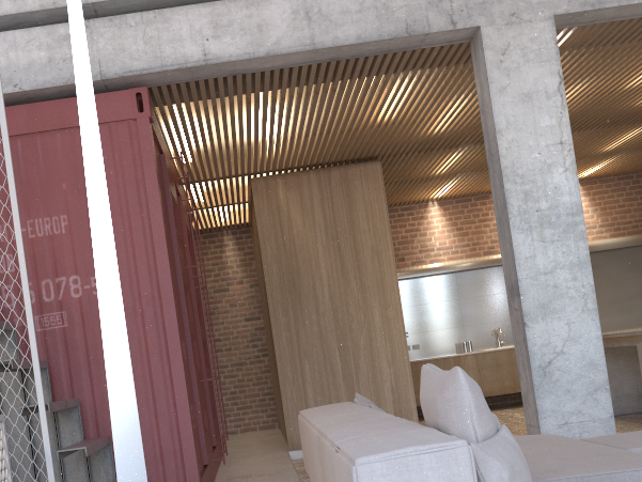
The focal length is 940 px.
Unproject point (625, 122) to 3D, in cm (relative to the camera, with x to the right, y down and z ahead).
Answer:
(346, -132, 1126)

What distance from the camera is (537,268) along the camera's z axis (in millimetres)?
6769

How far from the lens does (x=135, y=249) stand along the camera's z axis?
6.70 m

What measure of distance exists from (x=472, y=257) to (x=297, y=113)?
6927 mm

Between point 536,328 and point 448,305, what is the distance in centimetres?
755

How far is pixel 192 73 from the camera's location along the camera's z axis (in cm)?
693

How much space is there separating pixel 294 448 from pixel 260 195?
2.87m

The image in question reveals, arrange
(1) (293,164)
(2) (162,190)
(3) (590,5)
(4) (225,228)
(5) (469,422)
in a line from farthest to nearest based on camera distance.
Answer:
(4) (225,228) → (1) (293,164) → (2) (162,190) → (3) (590,5) → (5) (469,422)

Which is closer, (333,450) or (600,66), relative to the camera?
(333,450)

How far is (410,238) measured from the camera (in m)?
14.8

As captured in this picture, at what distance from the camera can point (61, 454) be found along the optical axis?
5505mm

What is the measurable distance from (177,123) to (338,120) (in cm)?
157

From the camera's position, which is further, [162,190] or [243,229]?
[243,229]

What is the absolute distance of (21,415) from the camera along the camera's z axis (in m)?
5.44

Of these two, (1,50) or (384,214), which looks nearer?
(1,50)

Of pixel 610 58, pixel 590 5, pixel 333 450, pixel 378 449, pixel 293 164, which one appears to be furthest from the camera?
pixel 293 164

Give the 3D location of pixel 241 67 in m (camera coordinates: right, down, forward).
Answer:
(-0.58, -1.25, 7.00)

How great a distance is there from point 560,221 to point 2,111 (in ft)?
12.6

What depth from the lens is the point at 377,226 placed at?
35.1 feet

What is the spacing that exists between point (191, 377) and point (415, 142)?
4.23 m

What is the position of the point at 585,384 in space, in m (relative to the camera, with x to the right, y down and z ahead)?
(1.86, 1.01, 6.69)

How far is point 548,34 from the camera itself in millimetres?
7001

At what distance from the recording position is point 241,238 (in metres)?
14.6
